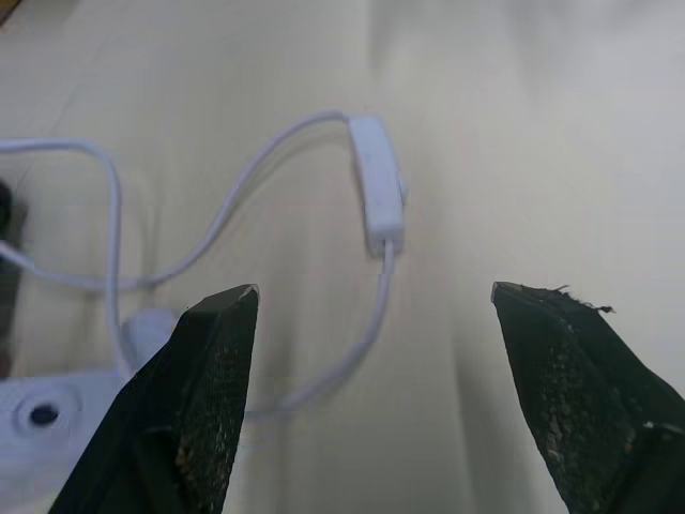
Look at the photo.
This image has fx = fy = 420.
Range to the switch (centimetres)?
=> 16.2 centimetres
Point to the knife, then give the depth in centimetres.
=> This photo doesn't show any knife.
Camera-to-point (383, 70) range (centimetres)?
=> 22.4 centimetres
